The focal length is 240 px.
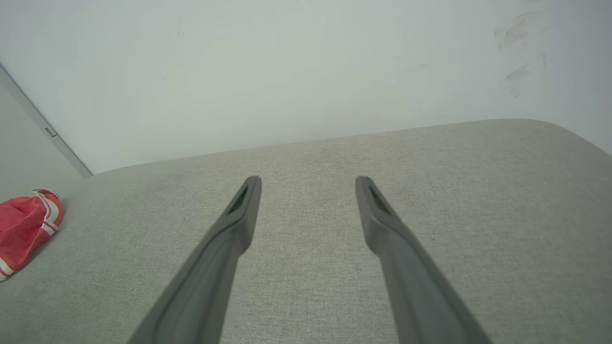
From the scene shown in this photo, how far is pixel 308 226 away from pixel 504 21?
0.568 metres

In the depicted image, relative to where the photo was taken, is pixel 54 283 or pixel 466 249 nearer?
pixel 466 249

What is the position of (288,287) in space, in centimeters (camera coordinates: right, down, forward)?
(-1.5, 11.3, 22.2)

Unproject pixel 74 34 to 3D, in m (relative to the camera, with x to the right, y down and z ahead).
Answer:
(-0.614, -0.361, 0.587)

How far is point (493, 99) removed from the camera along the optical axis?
534mm

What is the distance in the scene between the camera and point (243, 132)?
0.687 metres

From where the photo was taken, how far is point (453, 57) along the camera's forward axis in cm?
50.0

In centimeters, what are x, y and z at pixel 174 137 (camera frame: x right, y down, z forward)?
(-41.2, -10.0, 73.6)

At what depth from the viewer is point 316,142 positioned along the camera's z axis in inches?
18.45

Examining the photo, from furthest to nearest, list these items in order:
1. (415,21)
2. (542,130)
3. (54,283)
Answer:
(415,21) → (542,130) → (54,283)

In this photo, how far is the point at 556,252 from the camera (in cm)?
19.6

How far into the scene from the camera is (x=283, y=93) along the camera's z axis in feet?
1.974

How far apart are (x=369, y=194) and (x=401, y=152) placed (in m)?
0.300

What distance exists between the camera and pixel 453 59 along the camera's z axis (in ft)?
1.644

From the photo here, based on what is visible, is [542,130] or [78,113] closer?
[542,130]

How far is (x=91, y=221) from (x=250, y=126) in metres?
0.413

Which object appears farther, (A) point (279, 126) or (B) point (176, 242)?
(A) point (279, 126)

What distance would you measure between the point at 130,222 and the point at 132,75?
489mm

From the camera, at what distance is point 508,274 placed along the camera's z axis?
191 millimetres

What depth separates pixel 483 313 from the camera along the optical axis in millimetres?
174

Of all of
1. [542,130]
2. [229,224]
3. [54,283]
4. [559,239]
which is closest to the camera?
[229,224]

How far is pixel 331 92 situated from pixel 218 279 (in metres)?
0.570

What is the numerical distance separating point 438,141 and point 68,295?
21.84 inches
